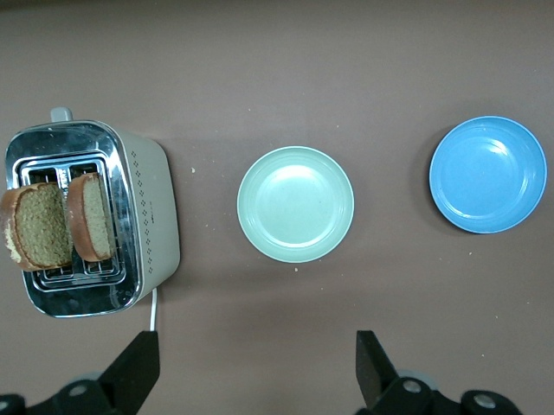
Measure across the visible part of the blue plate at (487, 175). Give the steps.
True span: about 19.7 cm
Opposite edges: (488, 116), (488, 233)
Span in pixels = 233 - 116 = 117 px
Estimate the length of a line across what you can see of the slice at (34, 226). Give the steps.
True span: about 10.0 cm
Opposite edges: (27, 185), (42, 269)
Span in pixels = sqrt((42 - 27)^2 + (269 - 185)^2) = 85 px
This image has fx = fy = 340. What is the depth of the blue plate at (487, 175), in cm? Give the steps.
Depth = focal length * true span / span in pixels = 340 * 19.7 / 117 = 57.2 cm
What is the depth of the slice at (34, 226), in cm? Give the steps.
Depth = focal length * true span / span in pixels = 340 * 10.0 / 85 = 40.0 cm
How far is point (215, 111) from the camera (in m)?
0.584
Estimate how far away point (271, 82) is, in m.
0.578
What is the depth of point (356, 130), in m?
0.582
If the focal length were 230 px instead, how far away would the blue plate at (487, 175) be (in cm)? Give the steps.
Depth = focal length * true span / span in pixels = 230 * 19.7 / 117 = 38.7 cm
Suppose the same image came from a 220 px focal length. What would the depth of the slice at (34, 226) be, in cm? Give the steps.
Depth = focal length * true span / span in pixels = 220 * 10.0 / 85 = 25.9 cm
